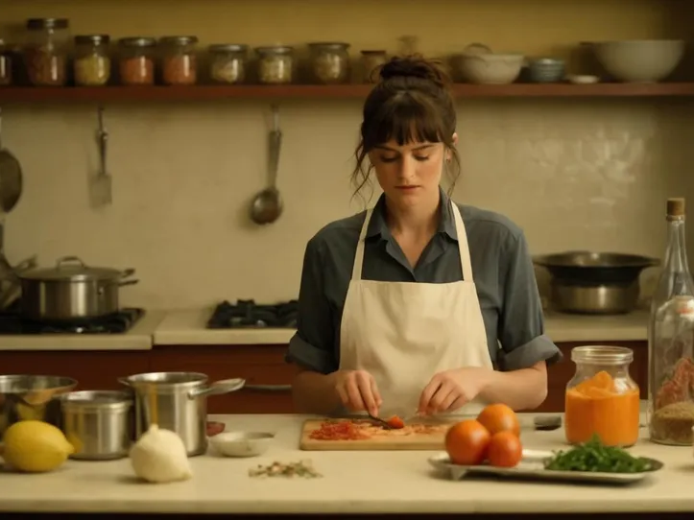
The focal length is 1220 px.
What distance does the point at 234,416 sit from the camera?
9.07 ft

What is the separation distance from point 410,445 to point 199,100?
2546 mm

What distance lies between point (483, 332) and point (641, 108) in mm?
2202

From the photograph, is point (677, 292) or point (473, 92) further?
point (473, 92)

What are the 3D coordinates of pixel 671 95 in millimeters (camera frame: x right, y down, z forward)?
(1229, -623, 4619)

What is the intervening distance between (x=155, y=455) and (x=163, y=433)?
0.22 feet

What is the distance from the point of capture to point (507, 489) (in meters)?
2.12

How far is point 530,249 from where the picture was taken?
4.75 metres

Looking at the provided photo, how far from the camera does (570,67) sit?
184 inches

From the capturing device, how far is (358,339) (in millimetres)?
2840

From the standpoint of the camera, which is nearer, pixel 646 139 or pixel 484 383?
pixel 484 383

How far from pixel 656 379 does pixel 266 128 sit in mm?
2480

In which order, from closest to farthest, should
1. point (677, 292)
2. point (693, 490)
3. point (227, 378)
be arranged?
point (693, 490) < point (677, 292) < point (227, 378)

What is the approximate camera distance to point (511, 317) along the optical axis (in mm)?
2831

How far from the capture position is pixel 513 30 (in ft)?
15.3

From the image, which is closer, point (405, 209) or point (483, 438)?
point (483, 438)

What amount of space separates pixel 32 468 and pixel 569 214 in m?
2.95

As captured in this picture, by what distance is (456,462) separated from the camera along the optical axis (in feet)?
7.26

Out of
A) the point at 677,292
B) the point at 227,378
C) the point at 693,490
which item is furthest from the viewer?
the point at 227,378

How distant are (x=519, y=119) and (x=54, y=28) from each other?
178 centimetres

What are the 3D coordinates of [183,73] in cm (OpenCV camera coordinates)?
(-59, -68, 444)

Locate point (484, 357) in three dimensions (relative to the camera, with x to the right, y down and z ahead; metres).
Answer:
(0.32, 0.23, 2.82)

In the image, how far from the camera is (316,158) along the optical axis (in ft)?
15.4
